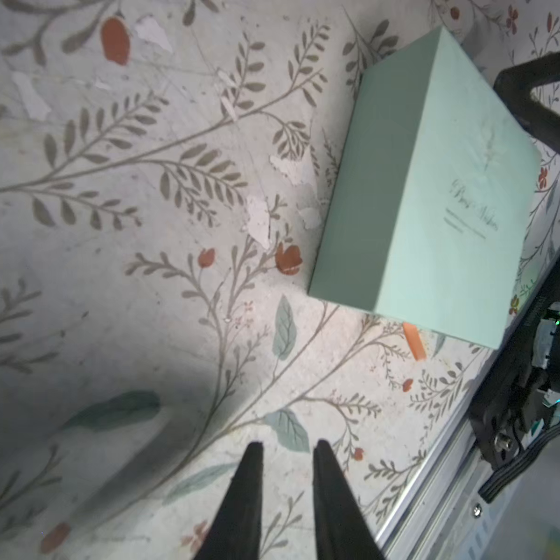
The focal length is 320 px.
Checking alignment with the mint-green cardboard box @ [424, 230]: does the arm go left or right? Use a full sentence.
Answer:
Relative to the gripper, the mint-green cardboard box @ [424, 230] is on the right.
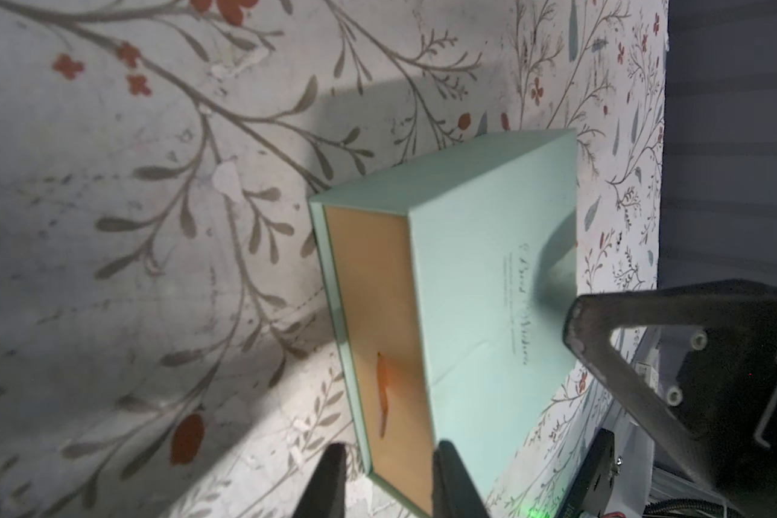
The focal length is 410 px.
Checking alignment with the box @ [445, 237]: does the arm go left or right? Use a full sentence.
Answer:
Relative to the gripper, the box @ [445, 237] is on the right.
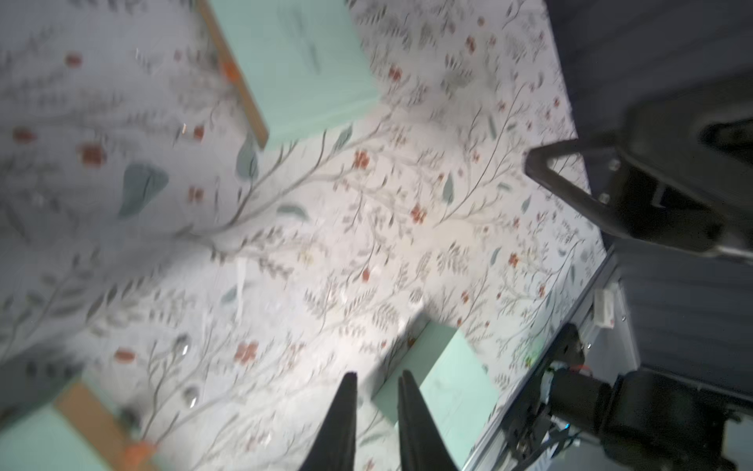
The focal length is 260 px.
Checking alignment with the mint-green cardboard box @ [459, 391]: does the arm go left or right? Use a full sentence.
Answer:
Relative to the gripper, the mint-green cardboard box @ [459, 391] is on the right.
